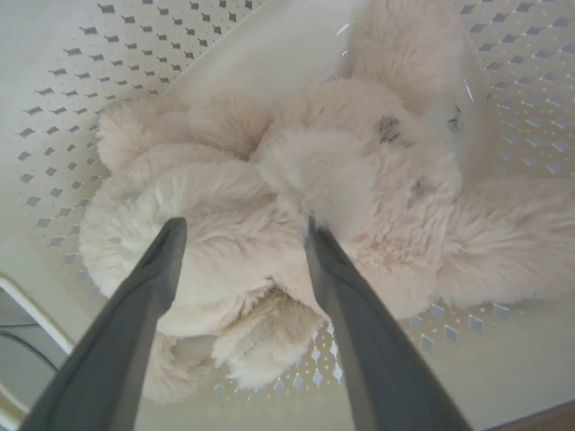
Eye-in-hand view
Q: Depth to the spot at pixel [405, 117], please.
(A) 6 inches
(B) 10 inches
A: A
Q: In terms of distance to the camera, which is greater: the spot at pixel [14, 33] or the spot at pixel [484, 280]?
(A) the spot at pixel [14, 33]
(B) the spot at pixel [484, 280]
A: B
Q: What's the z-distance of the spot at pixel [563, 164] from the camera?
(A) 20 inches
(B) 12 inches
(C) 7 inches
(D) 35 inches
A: C
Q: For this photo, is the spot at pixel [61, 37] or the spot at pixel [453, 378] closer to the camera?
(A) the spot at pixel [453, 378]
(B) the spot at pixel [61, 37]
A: B
